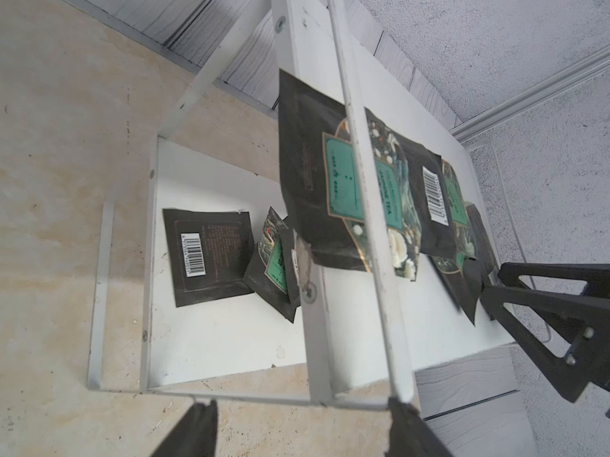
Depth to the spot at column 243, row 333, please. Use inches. 11.1 in
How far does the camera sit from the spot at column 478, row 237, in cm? 28.0 cm
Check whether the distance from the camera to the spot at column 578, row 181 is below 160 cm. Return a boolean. true
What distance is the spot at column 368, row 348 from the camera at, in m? 0.125 m
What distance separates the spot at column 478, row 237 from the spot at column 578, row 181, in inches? 23.0 in
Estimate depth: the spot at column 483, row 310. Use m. 0.238 m
